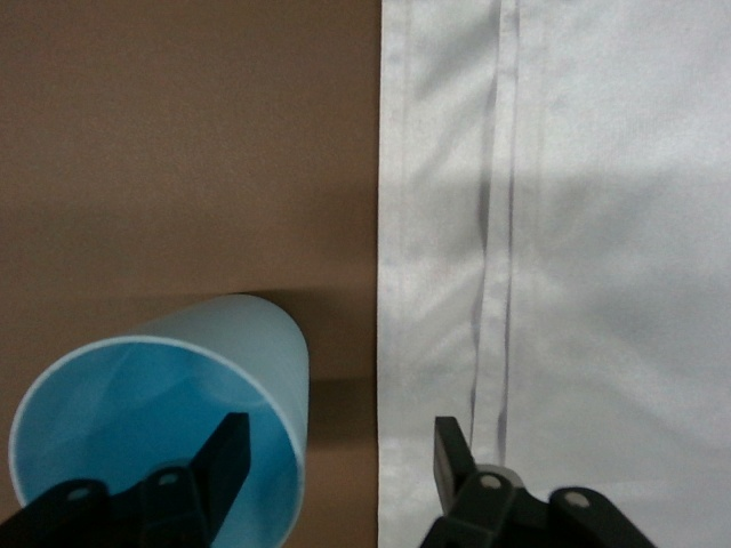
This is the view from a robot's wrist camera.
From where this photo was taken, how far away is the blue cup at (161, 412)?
Approximately 17.7 centimetres

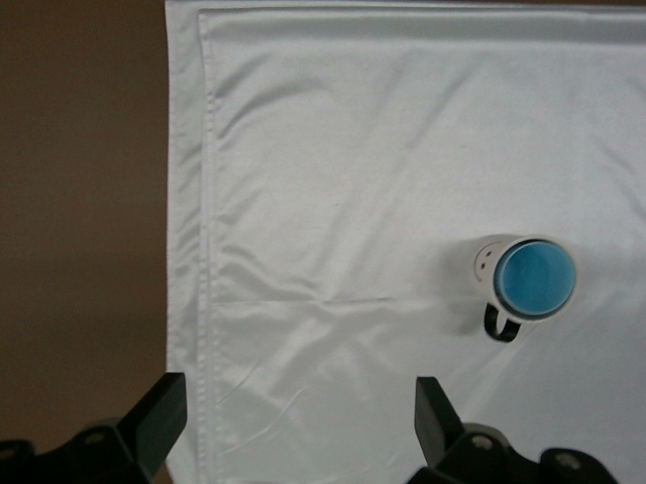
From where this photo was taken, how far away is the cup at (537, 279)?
Approximately 40.5 centimetres

